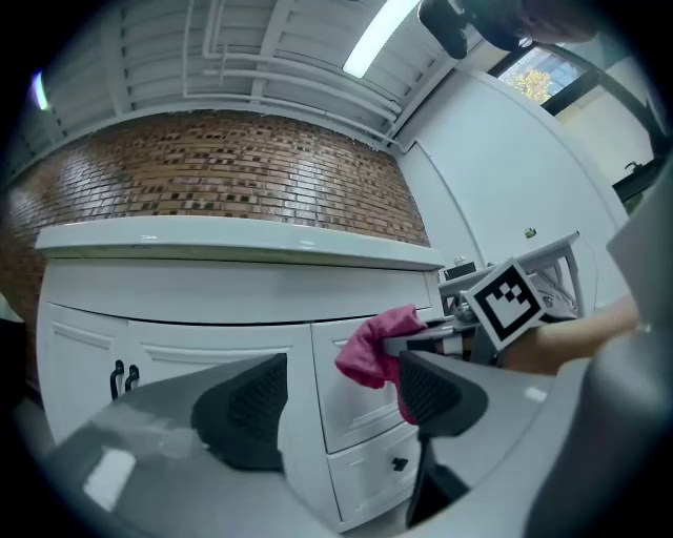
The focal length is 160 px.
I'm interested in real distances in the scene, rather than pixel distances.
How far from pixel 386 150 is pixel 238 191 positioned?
1727 mm

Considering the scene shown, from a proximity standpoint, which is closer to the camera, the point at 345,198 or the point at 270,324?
the point at 270,324

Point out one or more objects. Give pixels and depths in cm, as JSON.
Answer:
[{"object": "drawer", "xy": [342, 395], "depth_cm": 21.4}, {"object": "cloth", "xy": [373, 342], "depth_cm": 19.5}]

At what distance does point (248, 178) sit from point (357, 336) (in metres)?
1.030

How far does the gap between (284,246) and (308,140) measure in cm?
140.0

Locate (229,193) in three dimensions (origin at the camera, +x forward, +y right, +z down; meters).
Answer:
(0.714, -0.597, -0.423)

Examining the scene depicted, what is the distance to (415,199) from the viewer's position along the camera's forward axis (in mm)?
1388

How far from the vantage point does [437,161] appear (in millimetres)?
1139

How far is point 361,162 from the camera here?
4.137 feet

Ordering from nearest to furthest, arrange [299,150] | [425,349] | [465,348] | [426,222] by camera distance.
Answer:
[465,348] < [425,349] < [299,150] < [426,222]

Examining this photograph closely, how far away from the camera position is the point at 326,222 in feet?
2.973

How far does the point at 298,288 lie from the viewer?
0.244 m

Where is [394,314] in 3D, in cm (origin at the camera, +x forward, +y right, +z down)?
(19.4, 7.1, 5.6)

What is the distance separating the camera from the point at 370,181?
3.981 ft

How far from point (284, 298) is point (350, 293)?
114mm

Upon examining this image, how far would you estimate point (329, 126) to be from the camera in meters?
1.287

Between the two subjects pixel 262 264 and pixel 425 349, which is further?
pixel 262 264

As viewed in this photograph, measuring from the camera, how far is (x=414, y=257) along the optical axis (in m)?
0.323
